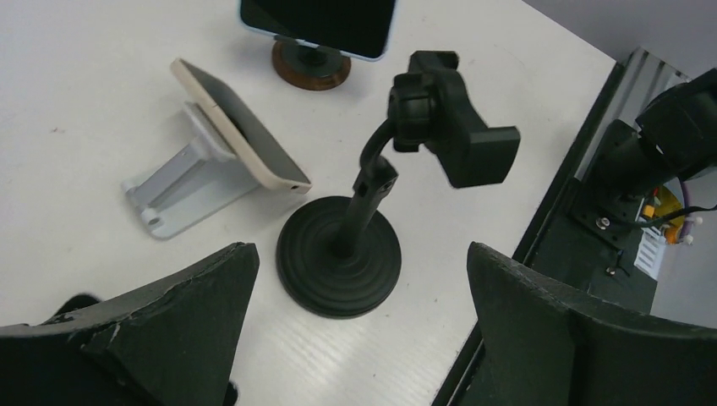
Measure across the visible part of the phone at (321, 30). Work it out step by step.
True span ≈ 13.3 cm
Endpoints: (254, 30), (390, 30)
Apparent span = 390 - 254 = 136 px
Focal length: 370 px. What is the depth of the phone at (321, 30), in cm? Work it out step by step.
Depth = focal length · true span / apparent span = 370 · 13.3 / 136 = 36.2 cm
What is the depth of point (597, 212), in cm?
41.5
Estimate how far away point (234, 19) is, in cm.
44.0
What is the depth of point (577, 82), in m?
0.52
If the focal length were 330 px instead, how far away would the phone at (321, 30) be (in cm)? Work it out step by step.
Depth = focal length · true span / apparent span = 330 · 13.3 / 136 = 32.3 cm
